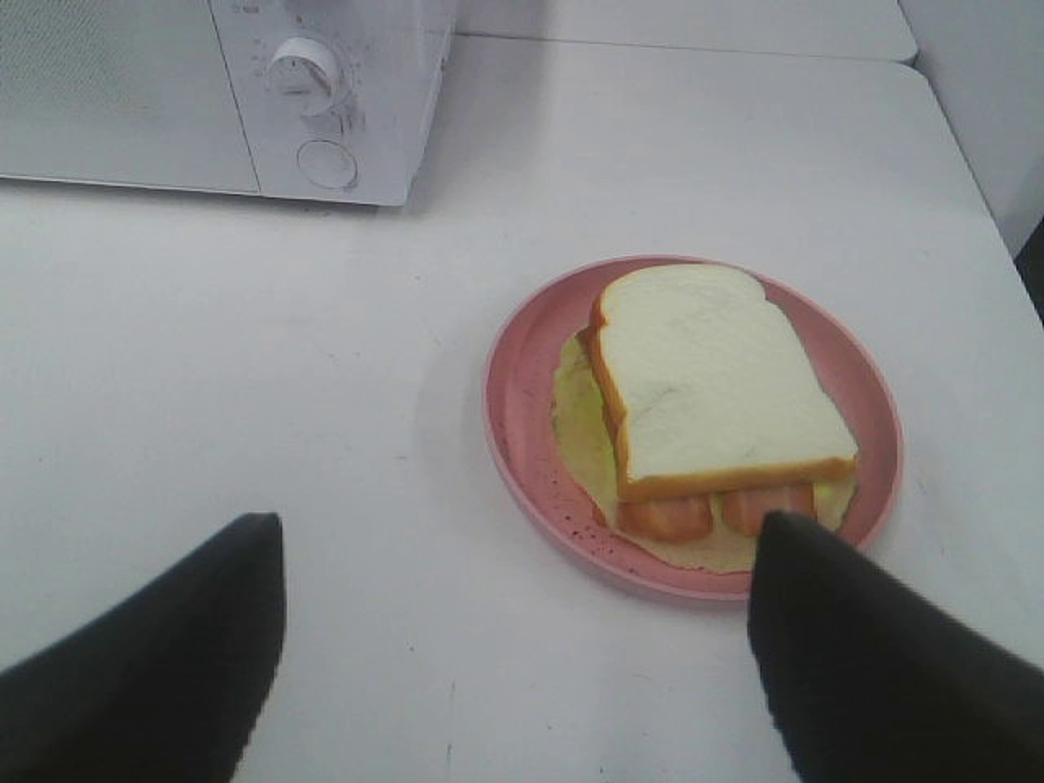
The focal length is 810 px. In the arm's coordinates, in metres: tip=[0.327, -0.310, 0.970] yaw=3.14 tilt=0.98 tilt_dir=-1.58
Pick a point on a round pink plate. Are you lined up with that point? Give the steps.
Round pink plate: at (522, 429)
Spot straight below the gripper: below the picture
Gap right in the picture: about 0.012 m
Gap up in the picture: about 0.170 m
Picture right, in the arm's axes = (cos(yaw), sin(yaw)) = (cos(3.14), sin(3.14)) = (-1.000, 0.002)
Picture up, in the arm's axes = (-sin(yaw), cos(yaw)) = (-0.002, -1.000)
Move = gap right * picture right + gap up * picture up = 0.012 * (-1.000, 0.002) + 0.170 * (-0.002, -1.000) = (-0.012, -0.170) m
Goal = tip + move = (0.327, -0.310) + (-0.012, -0.170) = (0.315, -0.480) m
Distance to move = sqrt((-0.012)^2 + (-0.170)^2) = 0.170 m
Lined up (within 0.02 m)? 0.170 >= 0.02, so no
